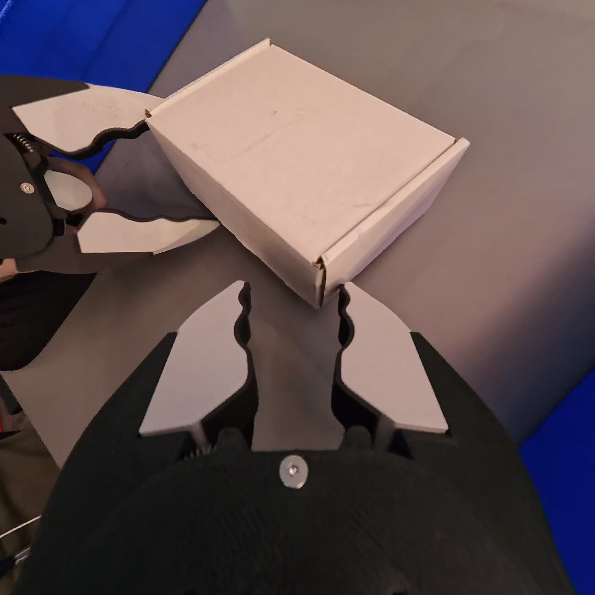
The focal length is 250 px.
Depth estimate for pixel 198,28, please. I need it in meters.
~0.271 m
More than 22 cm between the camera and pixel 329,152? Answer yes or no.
no
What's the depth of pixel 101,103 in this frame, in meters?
~0.150 m
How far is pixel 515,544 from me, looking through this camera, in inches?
~1.7 in
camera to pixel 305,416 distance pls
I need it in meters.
~0.174 m
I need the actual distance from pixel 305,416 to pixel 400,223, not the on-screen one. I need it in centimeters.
~14.0 cm
